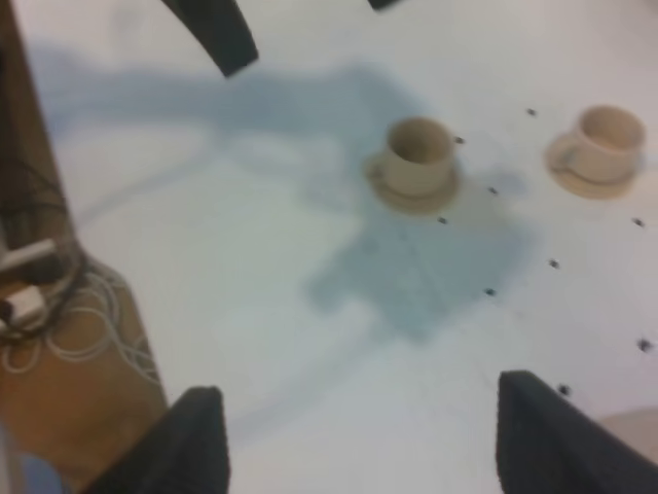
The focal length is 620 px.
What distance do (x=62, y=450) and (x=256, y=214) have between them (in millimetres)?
759

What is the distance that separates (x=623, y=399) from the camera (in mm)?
412

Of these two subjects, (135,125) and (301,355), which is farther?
(135,125)

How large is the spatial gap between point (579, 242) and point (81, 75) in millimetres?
455

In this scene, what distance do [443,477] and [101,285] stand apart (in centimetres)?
98.9

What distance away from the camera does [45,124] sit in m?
0.541

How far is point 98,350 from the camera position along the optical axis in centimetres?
114.5

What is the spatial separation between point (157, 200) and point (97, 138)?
9.0 cm

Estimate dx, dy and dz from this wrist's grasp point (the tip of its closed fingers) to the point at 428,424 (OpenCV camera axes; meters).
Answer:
(0.058, 0.082, 0.278)

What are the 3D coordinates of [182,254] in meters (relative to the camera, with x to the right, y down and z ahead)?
(-0.111, 0.005, 0.468)

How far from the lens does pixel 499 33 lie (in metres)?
0.631

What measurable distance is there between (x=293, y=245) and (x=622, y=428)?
25.3cm

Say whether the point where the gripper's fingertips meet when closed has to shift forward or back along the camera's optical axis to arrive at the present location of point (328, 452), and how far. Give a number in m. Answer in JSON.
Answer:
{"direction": "forward", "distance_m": 0.267}

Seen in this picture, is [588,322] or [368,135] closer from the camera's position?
[588,322]

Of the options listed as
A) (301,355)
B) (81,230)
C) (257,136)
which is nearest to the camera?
(301,355)

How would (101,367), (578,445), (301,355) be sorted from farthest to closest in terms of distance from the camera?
1. (101,367)
2. (301,355)
3. (578,445)

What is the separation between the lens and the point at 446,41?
0.622 m

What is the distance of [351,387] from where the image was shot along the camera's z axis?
0.411 metres

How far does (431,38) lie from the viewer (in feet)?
2.048

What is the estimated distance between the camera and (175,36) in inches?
24.10

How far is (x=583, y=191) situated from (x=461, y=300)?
15.0cm

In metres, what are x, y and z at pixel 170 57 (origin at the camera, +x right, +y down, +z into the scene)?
(-0.153, -0.180, 0.595)

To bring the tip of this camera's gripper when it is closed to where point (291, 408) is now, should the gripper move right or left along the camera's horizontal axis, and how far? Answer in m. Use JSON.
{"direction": "left", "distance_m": 0.028}

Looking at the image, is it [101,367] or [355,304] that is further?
[101,367]

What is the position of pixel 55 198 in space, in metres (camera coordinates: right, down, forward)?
(-0.590, -0.107, 1.347)

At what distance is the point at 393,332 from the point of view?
0.434 meters

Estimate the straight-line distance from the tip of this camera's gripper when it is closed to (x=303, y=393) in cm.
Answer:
29.5
